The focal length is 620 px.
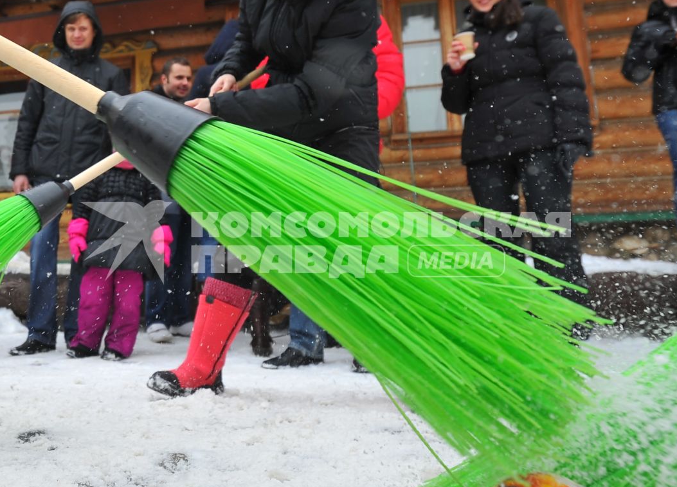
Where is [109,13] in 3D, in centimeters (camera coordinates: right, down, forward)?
(-234, -234, 626)

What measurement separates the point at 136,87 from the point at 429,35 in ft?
10.1

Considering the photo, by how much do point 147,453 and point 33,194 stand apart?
2.60 feet

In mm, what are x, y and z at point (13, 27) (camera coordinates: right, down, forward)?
(-3448, -2296, 6493)

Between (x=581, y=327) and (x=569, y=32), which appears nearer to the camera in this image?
(x=581, y=327)

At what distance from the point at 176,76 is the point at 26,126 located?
955 mm

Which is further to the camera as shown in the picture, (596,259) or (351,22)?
(596,259)

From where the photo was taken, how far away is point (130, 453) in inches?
55.5

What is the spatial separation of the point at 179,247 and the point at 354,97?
235 cm

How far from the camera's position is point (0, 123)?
289 inches

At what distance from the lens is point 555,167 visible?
2.87m

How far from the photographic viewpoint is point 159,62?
6.48 m

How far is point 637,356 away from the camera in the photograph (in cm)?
104

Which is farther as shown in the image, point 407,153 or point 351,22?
point 407,153

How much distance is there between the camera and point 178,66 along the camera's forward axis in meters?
3.93

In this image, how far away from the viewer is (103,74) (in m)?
3.45

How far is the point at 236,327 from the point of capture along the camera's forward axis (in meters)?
2.14

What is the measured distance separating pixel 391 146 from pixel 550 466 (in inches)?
191

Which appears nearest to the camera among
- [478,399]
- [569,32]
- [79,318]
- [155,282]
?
[478,399]

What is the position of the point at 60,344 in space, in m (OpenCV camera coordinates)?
(-1.76, 0.63, 3.87)

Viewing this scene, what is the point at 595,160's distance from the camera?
5355 mm

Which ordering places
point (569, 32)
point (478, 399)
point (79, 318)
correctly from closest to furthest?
point (478, 399)
point (79, 318)
point (569, 32)

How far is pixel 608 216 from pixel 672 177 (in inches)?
33.5
